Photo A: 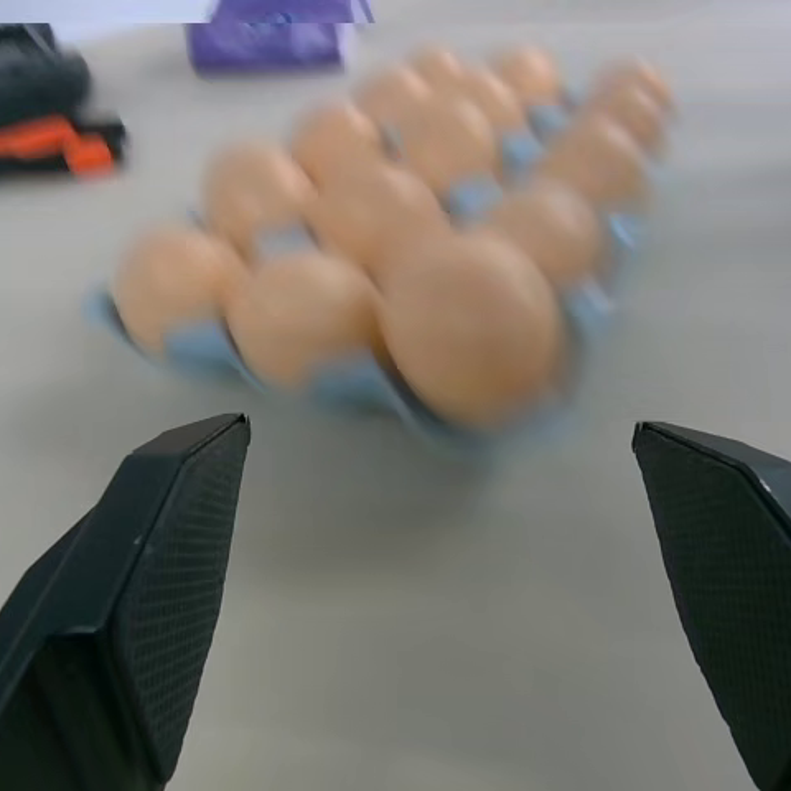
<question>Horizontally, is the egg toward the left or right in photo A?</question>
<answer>left</answer>
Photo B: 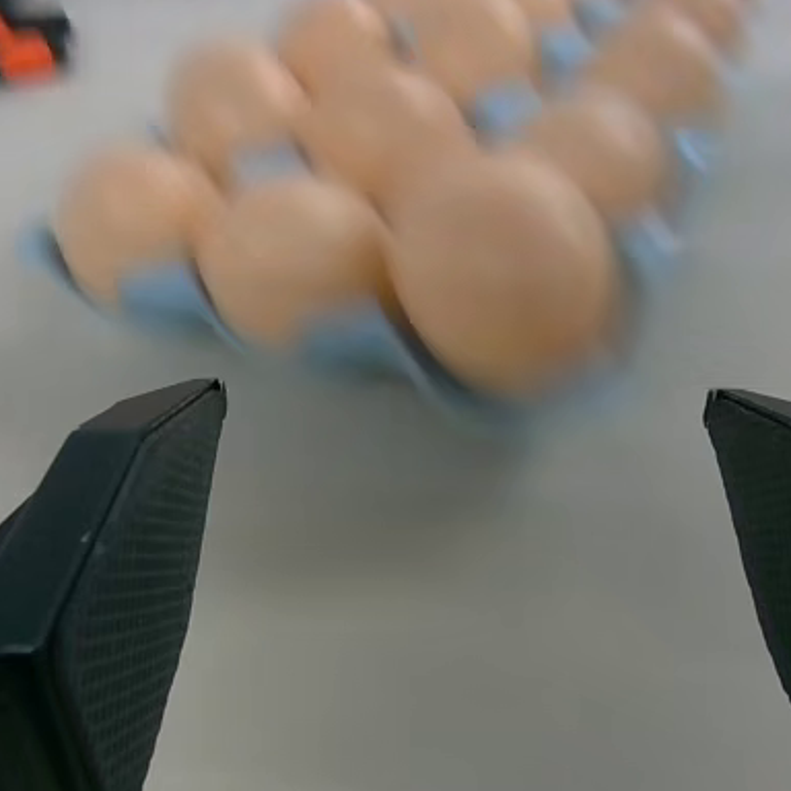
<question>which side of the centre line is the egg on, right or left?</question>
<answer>left</answer>
